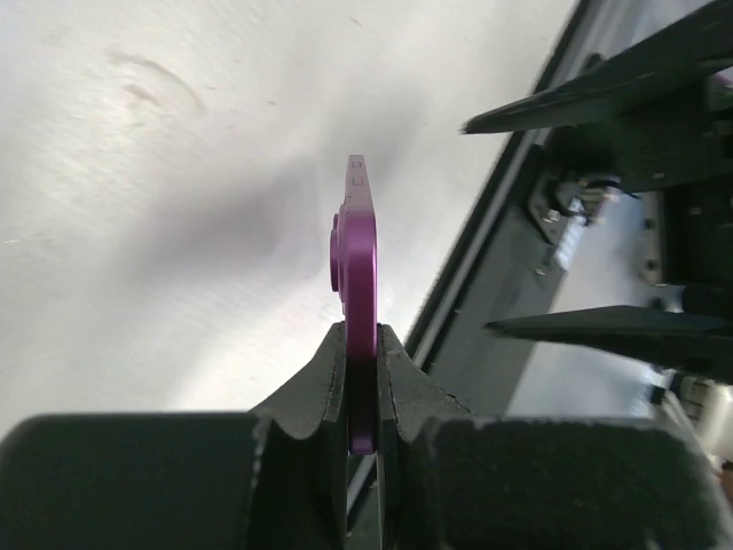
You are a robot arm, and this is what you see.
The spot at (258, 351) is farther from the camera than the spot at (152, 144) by 5.0 cm.
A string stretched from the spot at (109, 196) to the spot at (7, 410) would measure 10.1 cm.
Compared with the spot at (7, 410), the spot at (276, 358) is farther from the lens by 8.1 cm.
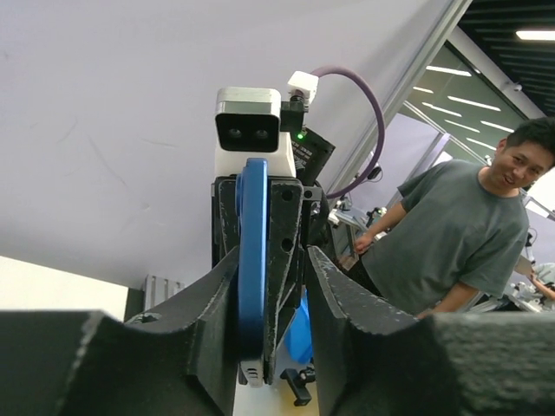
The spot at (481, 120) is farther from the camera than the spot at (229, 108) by 401.5 cm.
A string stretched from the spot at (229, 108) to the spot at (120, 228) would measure 59.3 cm.
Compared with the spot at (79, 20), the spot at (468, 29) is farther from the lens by 321.3 cm.
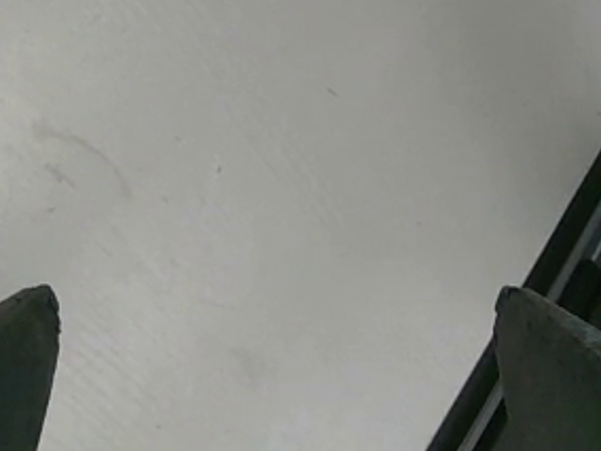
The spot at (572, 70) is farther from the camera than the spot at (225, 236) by 15.5 cm.
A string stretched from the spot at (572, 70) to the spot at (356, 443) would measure 26.7 cm.
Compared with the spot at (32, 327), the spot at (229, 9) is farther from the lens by 22.3 cm.
